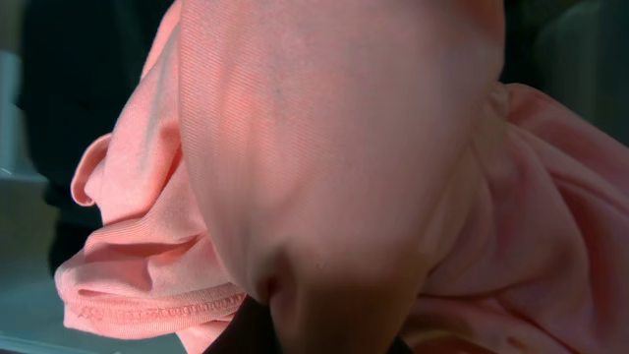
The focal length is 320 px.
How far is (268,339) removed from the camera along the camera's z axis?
2.24 inches

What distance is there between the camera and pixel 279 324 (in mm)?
62
